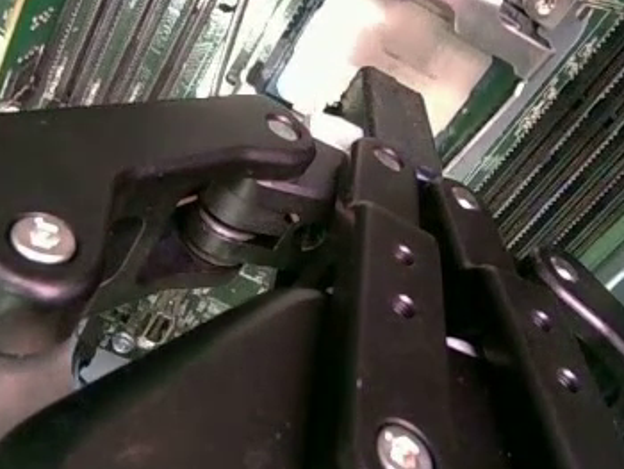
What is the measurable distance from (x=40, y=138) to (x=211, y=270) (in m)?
0.036

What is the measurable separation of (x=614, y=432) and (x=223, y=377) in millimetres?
47

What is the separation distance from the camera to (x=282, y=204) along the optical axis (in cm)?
11.5

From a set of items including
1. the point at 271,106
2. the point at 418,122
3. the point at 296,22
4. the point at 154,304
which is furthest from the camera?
the point at 154,304

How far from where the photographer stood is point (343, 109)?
6.21 inches

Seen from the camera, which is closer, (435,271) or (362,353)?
(362,353)

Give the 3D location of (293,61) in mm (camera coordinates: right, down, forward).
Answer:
(-5, -43, 173)

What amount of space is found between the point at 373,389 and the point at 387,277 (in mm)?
21

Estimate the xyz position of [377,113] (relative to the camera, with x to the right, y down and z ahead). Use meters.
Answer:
(0.014, -0.025, 0.146)

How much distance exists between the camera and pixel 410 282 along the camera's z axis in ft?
0.302

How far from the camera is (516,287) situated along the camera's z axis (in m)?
0.104

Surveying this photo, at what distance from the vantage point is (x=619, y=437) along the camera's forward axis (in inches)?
3.33

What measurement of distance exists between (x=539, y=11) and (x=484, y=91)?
25mm

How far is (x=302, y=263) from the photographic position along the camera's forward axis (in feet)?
0.384

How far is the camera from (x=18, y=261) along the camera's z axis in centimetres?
7.0

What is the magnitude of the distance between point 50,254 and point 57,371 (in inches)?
0.50

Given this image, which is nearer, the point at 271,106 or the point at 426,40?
the point at 271,106

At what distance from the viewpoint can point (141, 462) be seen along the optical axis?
0.063 m

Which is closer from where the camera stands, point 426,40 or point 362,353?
point 362,353

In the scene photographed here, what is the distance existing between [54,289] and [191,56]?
0.121 metres

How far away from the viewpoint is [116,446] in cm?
6.3

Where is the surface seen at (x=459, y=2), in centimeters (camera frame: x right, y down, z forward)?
(3.3, -5.1, 15.2)

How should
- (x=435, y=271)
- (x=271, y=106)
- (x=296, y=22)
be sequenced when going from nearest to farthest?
(x=435, y=271) → (x=271, y=106) → (x=296, y=22)
